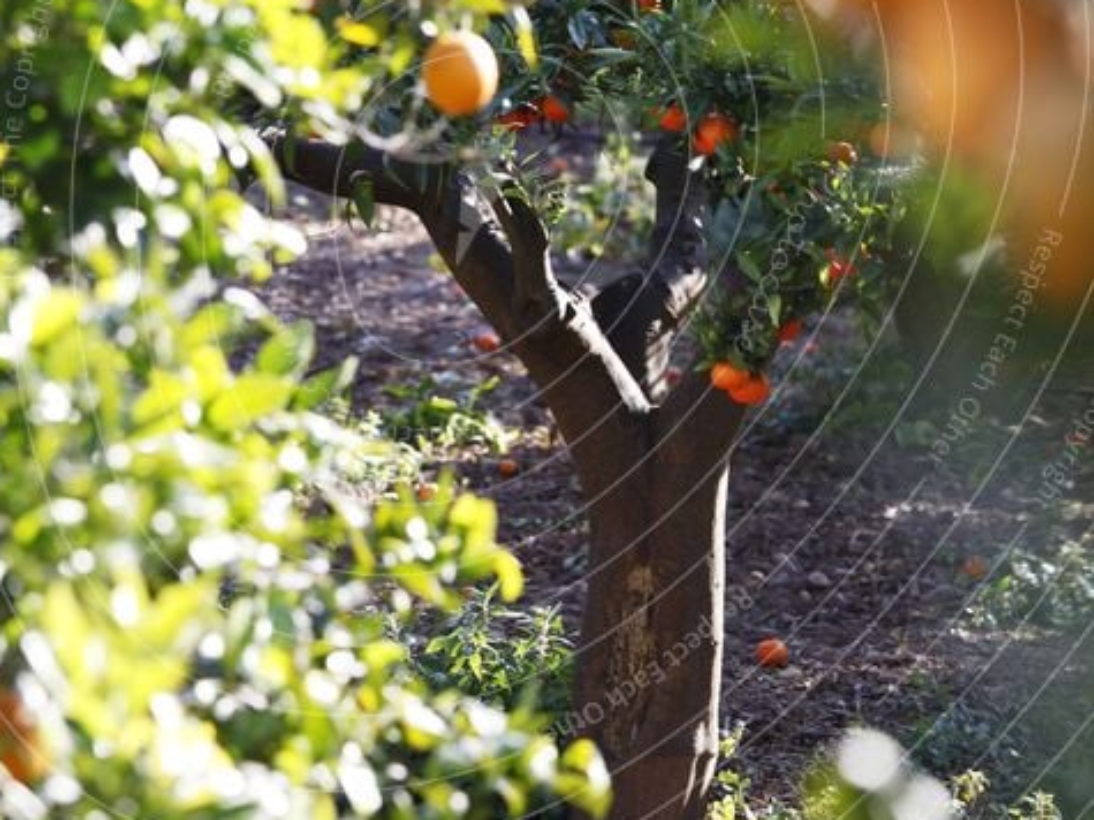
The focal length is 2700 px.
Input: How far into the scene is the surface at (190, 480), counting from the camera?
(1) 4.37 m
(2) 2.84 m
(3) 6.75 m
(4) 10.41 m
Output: 2
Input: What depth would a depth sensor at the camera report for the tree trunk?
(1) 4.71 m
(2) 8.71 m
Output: 1
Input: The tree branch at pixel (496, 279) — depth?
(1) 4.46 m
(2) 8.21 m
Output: 1
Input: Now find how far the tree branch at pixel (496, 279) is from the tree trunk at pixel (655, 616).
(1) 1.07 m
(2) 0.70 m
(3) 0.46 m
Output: 2
